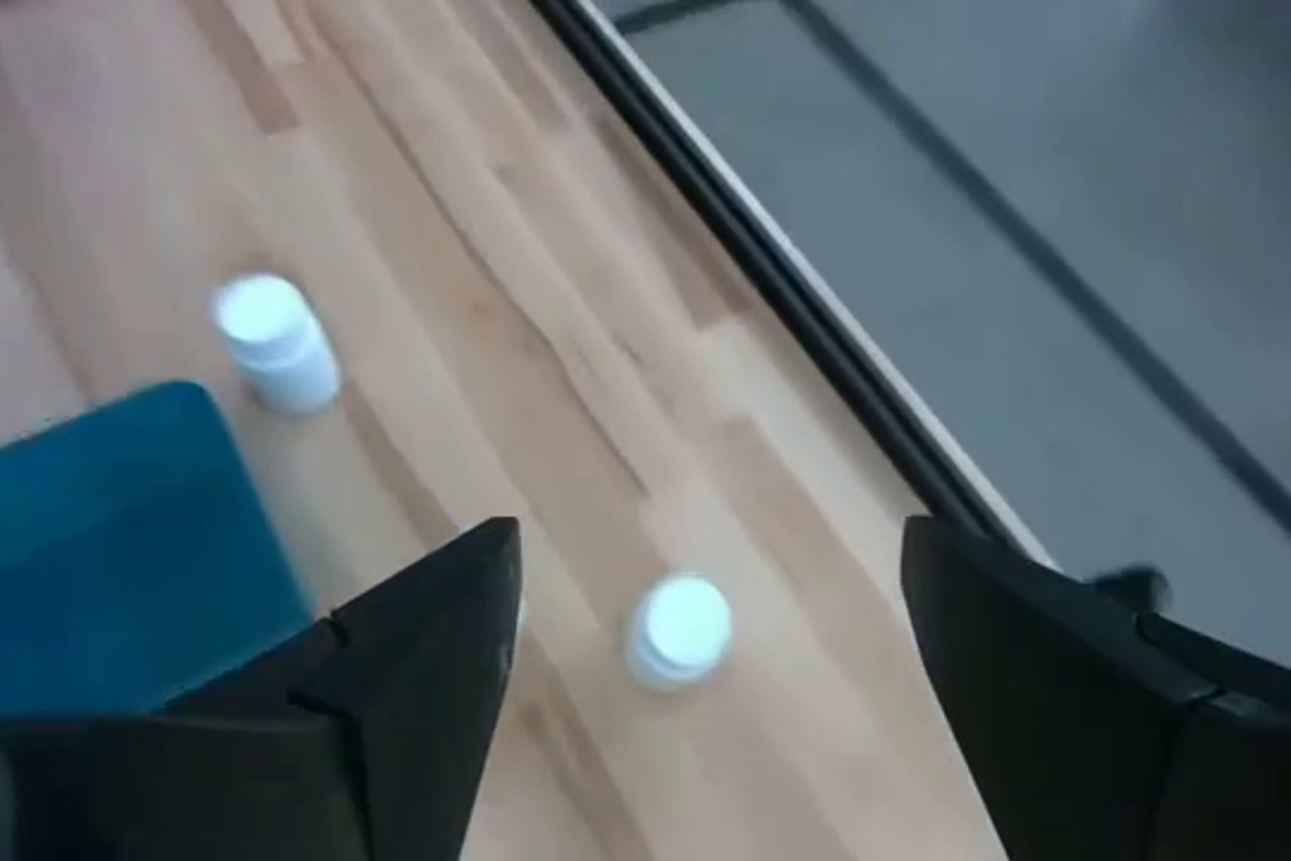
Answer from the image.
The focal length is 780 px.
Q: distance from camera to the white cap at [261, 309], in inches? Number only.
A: 13.6
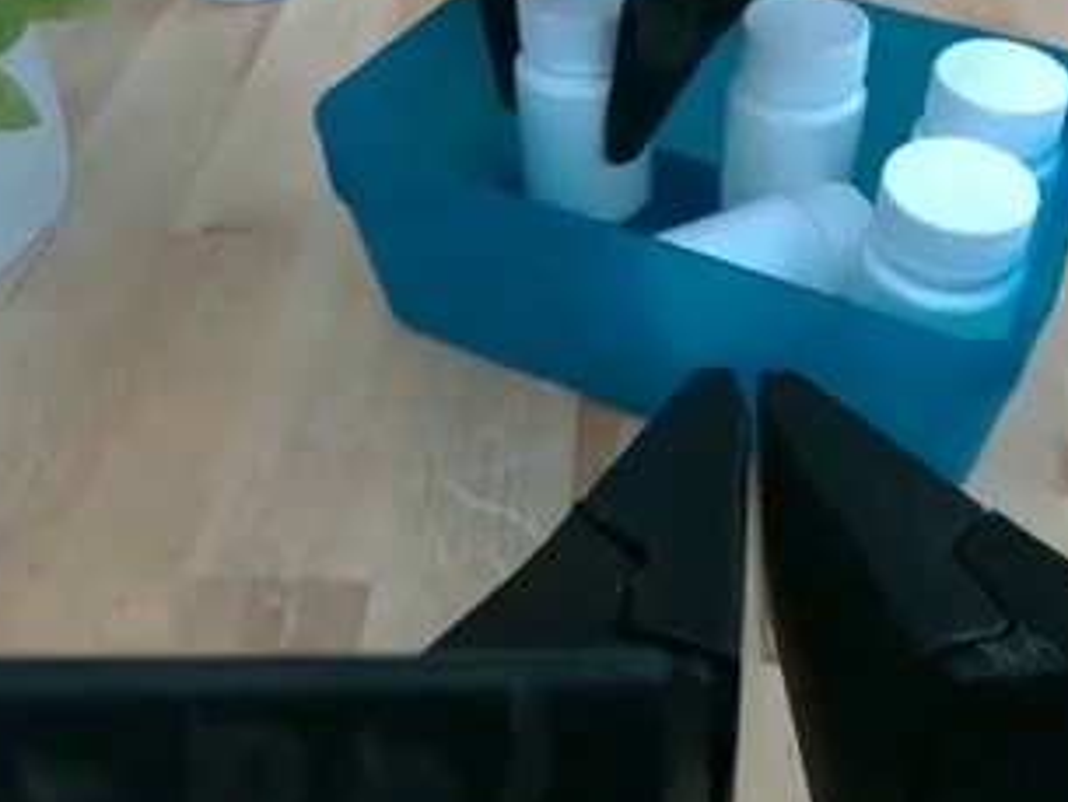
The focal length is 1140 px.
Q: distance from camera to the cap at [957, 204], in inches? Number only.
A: 10.0
